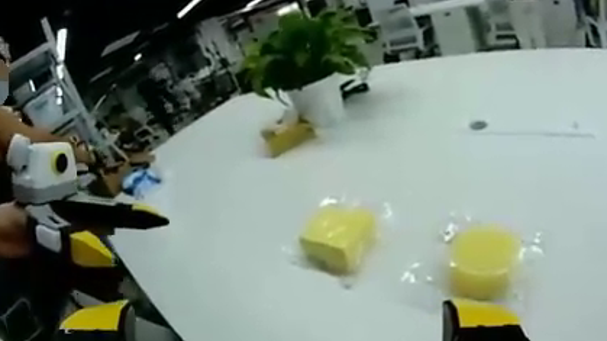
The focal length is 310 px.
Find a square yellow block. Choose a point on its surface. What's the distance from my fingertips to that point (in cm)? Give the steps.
Where the fingertips would meet: at (313, 297), depth ~ 12.8 cm
Square yellow block: at (338, 235), depth ~ 38.2 cm
Ahead = object depth - fingertip depth = 38.2 - 12.8 = 25.4 cm
Right of the fingertips ~ 5.3 cm
Down from the fingertips ~ 2.6 cm
Straight-line distance = sqrt(ahead**2 + right**2 + down**2) = sqrt(25.4**2 + 5.3**2 + 2.6**2) = 26.1 cm
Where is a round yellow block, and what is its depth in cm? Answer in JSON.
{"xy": [483, 250], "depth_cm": 25.9}
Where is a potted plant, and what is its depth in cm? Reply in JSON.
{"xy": [300, 61], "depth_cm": 69.3}
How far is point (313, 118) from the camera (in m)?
0.827
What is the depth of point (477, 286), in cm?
24.5
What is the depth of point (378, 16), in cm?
322.3
